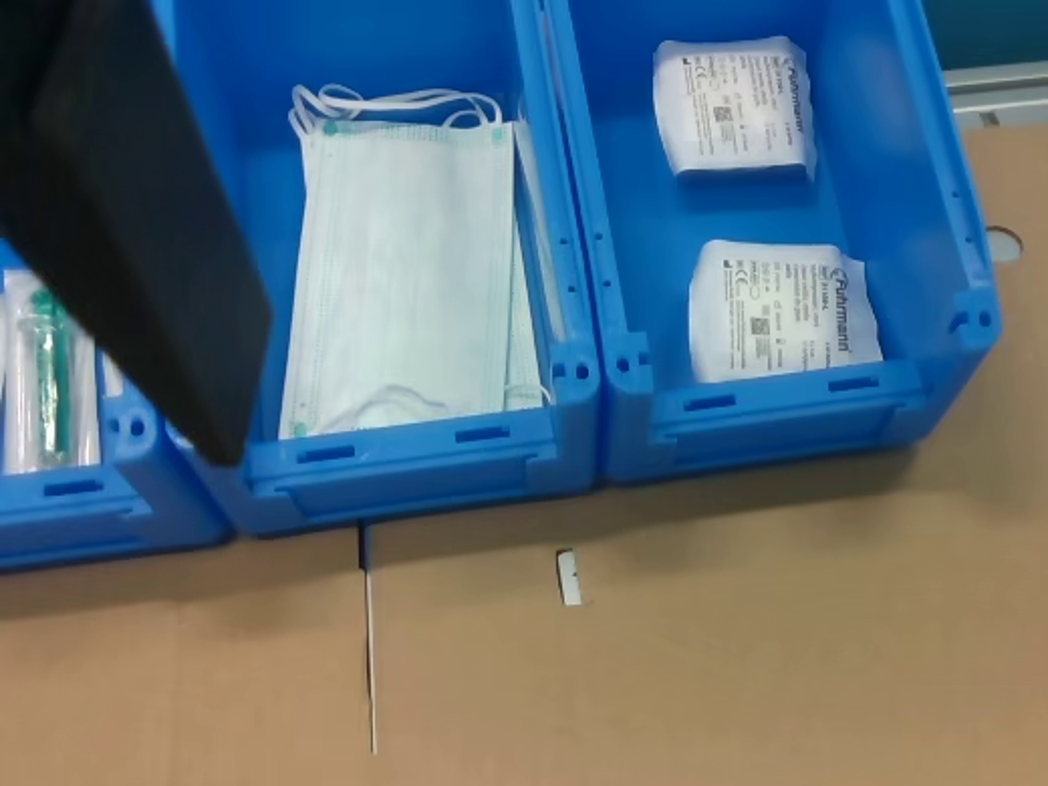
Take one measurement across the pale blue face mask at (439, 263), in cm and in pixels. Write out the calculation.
Real size ~ 9.9 cm
Opposite edges: (299, 263), (522, 263)
Apparent size = 522 - 299 = 223 px
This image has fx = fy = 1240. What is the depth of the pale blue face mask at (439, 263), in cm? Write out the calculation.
Depth = focal length * real size / apparent size = 1240 * 9.9 / 223 = 55.0 cm
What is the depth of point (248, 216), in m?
0.584
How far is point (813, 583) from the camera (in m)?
0.520
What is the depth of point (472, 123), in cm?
61.1
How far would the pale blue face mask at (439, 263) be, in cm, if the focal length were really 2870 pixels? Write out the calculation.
Depth = focal length * real size / apparent size = 2870 * 9.9 / 223 = 127.4 cm
